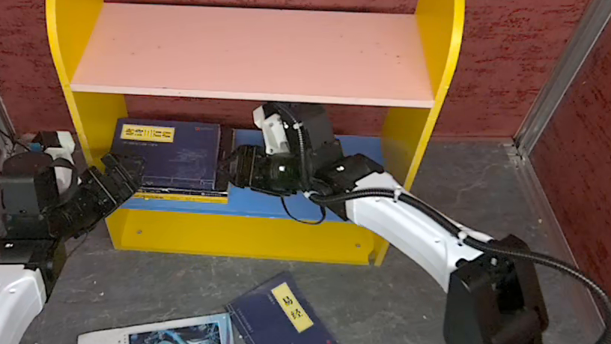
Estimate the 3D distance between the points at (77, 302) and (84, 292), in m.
0.021
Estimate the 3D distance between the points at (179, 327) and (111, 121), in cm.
38.6
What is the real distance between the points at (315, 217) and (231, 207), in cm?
18.5
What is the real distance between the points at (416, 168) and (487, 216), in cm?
39.7
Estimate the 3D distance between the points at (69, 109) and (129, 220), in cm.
35.6
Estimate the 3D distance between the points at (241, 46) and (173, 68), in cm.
10.9
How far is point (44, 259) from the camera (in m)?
0.610
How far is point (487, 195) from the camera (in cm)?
115.5
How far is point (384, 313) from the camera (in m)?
0.974
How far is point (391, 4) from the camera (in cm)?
101.9
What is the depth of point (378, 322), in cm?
96.0
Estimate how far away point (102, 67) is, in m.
0.769
